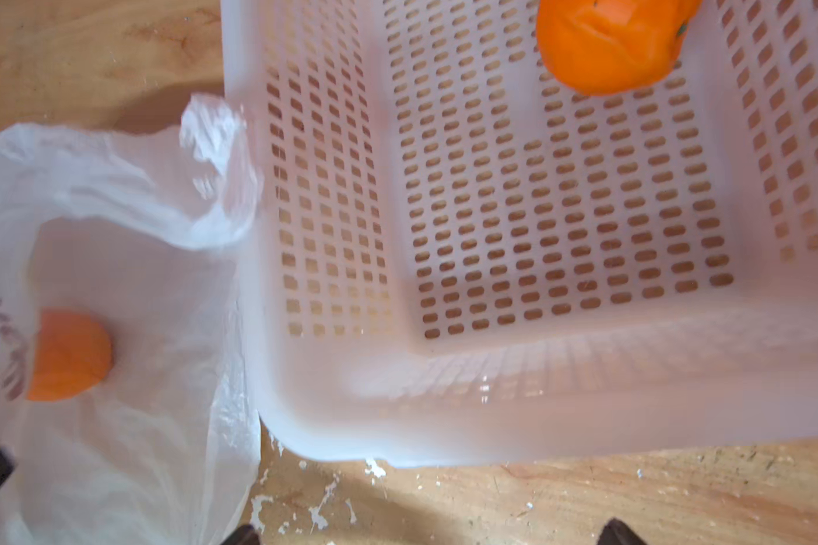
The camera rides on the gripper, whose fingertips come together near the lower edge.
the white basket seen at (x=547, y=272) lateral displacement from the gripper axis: Right by 66 millimetres
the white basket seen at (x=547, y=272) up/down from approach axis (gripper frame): Up by 9 millimetres
